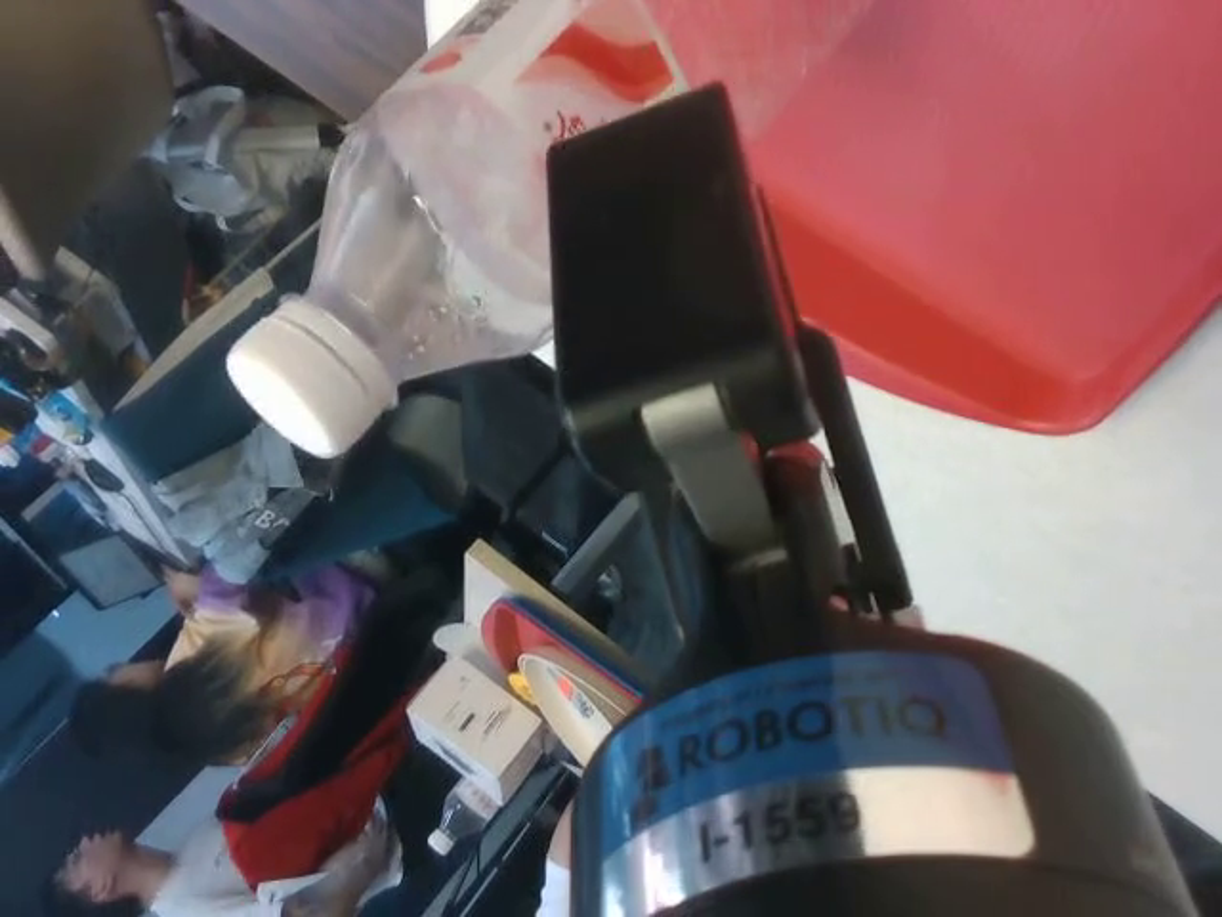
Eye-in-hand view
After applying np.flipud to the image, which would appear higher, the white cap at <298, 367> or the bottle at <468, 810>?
the bottle

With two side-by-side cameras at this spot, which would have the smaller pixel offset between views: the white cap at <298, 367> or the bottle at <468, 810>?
the bottle

